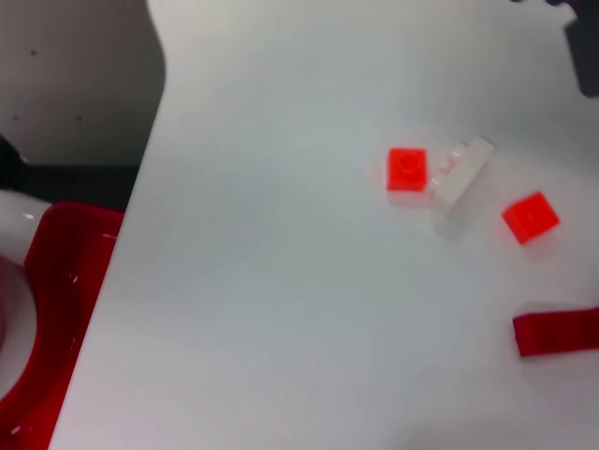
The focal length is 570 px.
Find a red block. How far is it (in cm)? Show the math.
Position in the image: (407, 169)
Edge pixels: (407, 148), (407, 191)
Span in pixels = 191 - 148 = 43 px
Actual span ≈ 1.8 cm
Depth = focal length · actual span / span in pixels = 570 · 1.8 / 43 = 23.9 cm
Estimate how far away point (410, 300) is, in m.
0.229
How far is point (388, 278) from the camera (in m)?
0.232
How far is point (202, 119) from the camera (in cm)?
25.4
